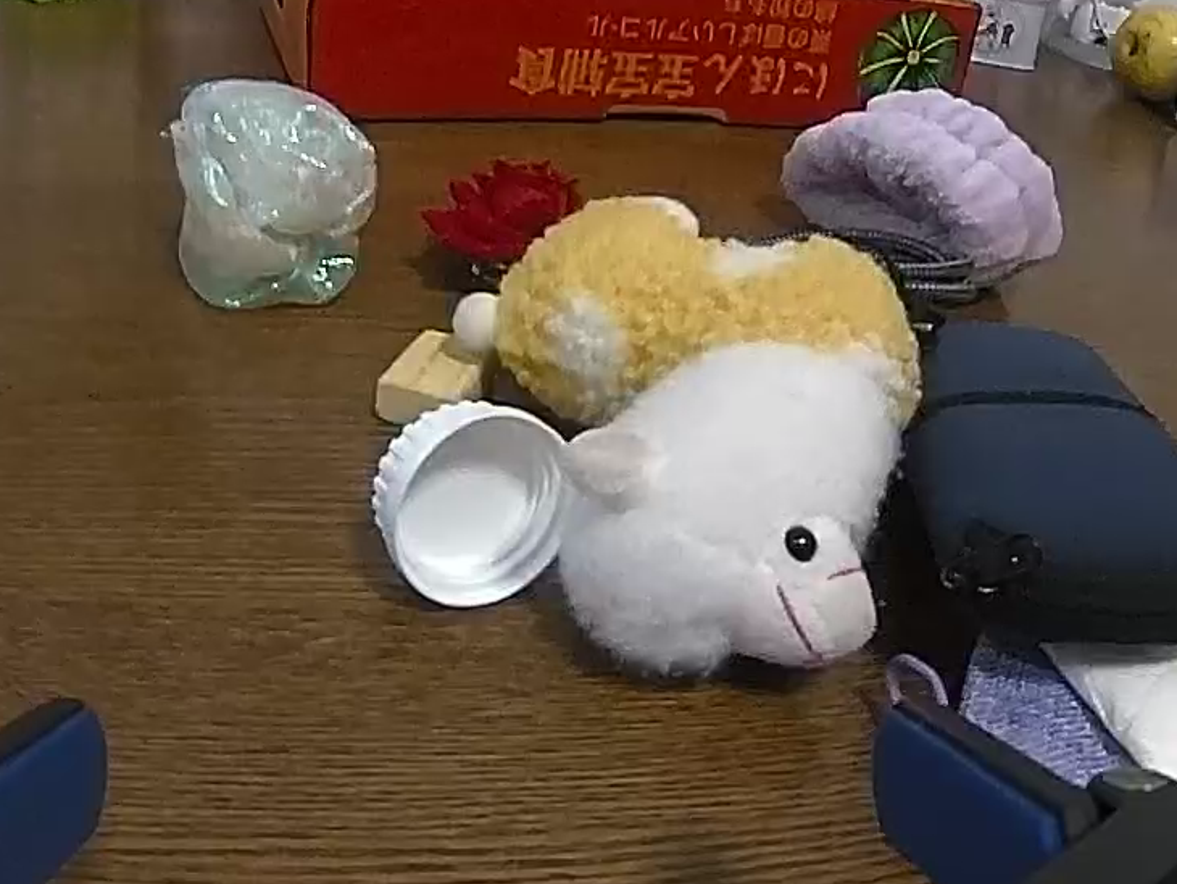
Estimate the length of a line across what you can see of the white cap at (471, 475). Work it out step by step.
Actual span ≈ 4.2 cm
Endpoints: (454, 607), (481, 400)
Span in pixels = sqrt((481 - 454)^2 + (607 - 400)^2) = 209 px
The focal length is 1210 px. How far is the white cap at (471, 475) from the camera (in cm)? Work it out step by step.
Depth = focal length * actual span / span in pixels = 1210 * 4.2 / 209 = 24.3 cm
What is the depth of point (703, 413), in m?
0.225
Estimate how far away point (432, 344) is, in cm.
30.7
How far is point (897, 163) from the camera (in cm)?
37.2
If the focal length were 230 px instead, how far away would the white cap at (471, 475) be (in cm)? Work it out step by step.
Depth = focal length * actual span / span in pixels = 230 * 4.2 / 209 = 4.6 cm
